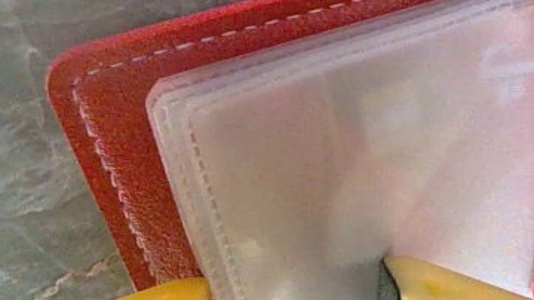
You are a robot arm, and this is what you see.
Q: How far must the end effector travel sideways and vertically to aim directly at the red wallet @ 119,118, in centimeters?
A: 2.4 cm left, 3.3 cm up
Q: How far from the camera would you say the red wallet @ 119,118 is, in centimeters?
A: ~7.7 cm
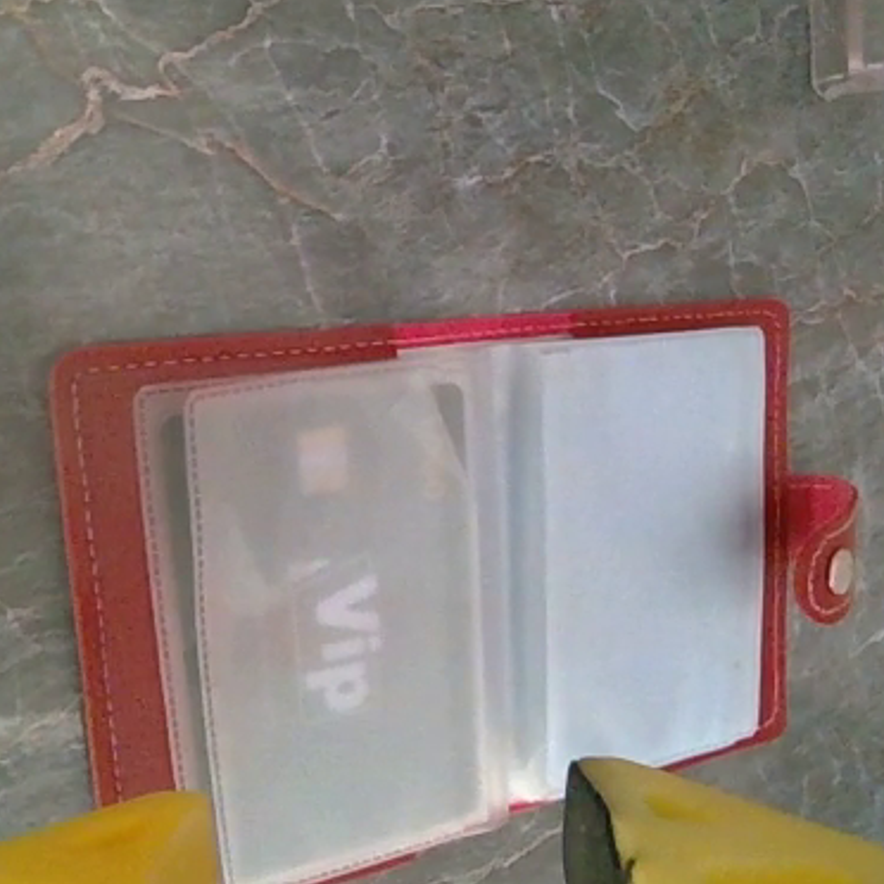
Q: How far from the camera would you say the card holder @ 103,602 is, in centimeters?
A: ~15.1 cm
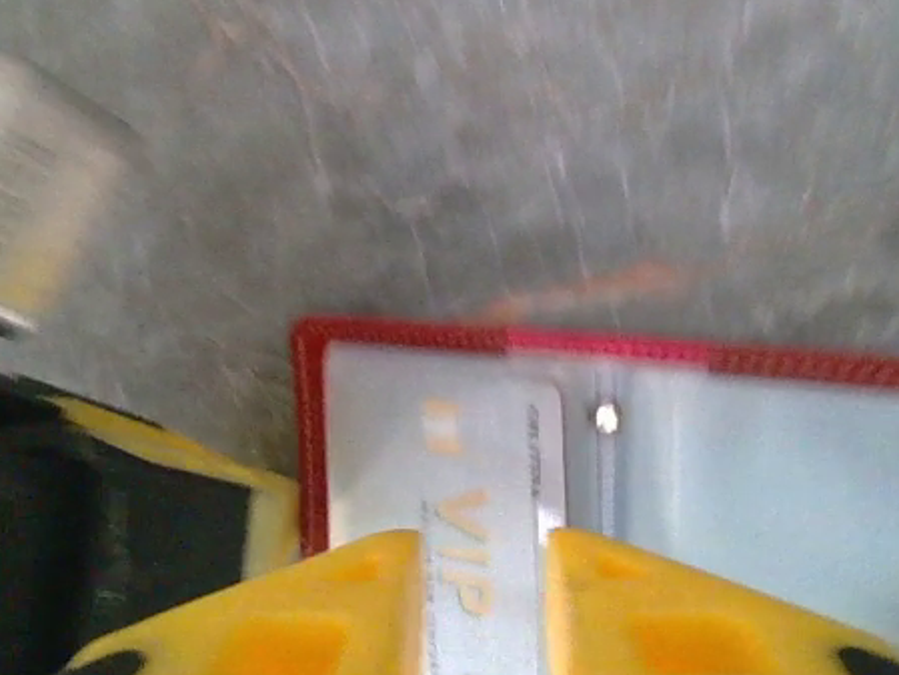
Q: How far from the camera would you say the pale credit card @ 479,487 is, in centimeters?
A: ~16.3 cm
